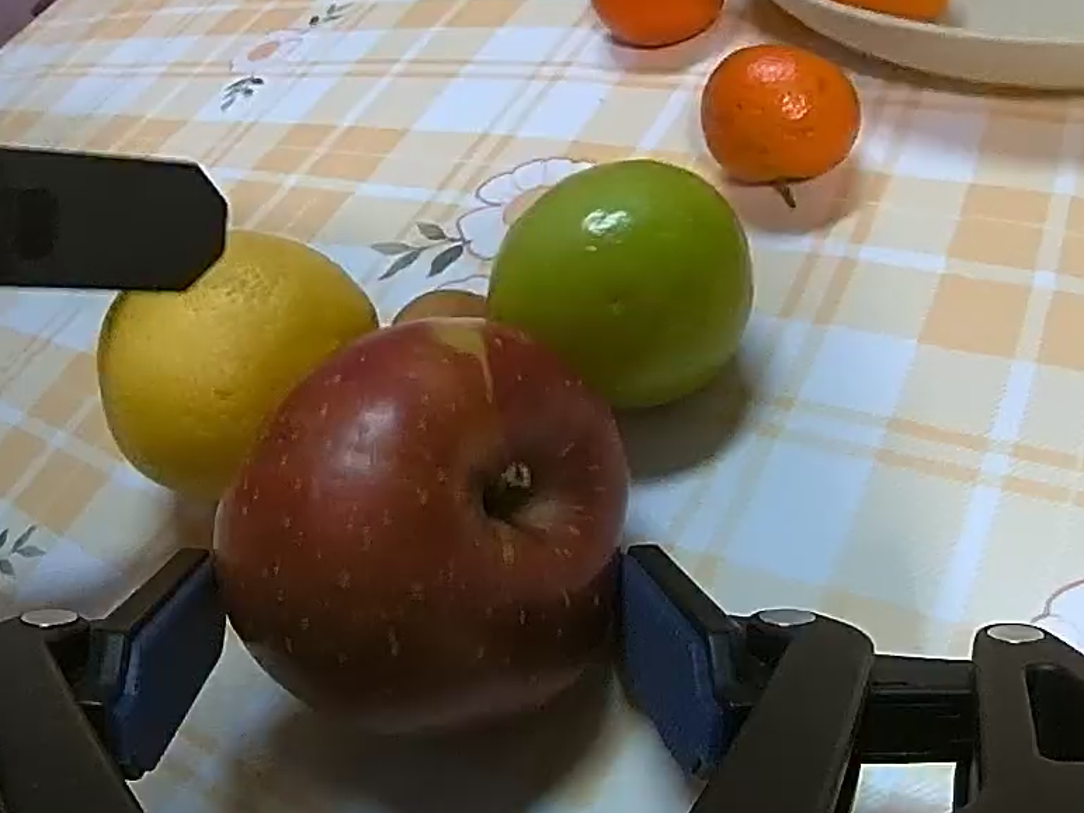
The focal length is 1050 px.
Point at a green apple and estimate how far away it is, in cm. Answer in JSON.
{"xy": [624, 280], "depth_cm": 17.3}
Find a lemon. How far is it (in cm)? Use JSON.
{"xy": [223, 368], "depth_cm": 18.5}
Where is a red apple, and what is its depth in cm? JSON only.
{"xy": [423, 523], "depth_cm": 12.0}
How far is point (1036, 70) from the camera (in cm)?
19.8
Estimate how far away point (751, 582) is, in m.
0.164
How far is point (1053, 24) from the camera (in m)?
0.227
